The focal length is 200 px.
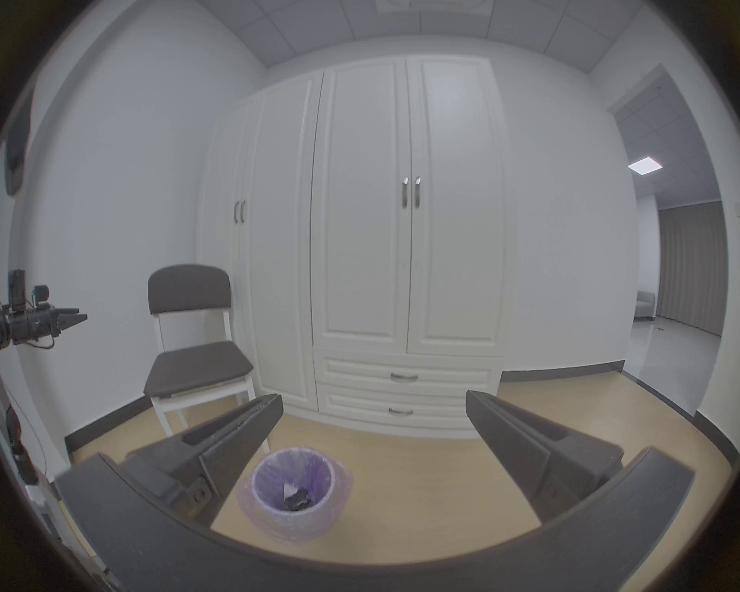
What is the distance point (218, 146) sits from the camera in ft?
2.64

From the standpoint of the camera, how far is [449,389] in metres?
0.74

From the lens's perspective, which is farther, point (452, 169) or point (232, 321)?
point (232, 321)

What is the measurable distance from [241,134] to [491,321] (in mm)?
1506

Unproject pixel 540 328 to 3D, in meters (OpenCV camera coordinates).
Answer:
(1.201, 0.227, 1.131)

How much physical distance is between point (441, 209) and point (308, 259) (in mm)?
545

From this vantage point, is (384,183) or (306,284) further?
(306,284)

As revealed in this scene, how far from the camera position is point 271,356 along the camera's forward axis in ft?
2.96

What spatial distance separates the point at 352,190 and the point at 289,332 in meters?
0.66

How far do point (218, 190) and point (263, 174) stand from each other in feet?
1.07

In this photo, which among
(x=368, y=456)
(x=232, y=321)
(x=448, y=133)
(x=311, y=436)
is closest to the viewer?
(x=448, y=133)

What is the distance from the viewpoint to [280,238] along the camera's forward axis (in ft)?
2.62

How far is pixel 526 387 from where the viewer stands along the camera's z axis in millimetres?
1117

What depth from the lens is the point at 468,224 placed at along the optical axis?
64.6 cm

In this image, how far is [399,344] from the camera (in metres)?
0.76

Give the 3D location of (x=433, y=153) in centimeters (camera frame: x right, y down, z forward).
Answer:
(23.7, -53.1, 62.8)

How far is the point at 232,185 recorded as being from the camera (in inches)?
32.12

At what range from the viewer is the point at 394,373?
0.78 m

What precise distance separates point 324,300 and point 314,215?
0.35 m

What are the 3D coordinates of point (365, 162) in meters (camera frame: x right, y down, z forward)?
(-0.017, -0.520, 0.683)

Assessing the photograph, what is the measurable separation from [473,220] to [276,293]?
0.85 metres

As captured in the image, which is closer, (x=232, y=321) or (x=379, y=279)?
(x=379, y=279)

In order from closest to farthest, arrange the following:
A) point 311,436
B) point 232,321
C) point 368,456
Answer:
1. point 368,456
2. point 311,436
3. point 232,321
